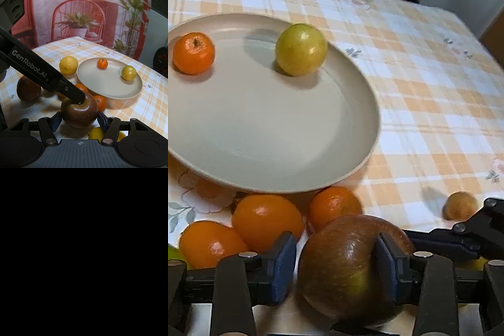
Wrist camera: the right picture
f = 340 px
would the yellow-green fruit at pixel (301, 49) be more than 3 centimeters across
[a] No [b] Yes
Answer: b
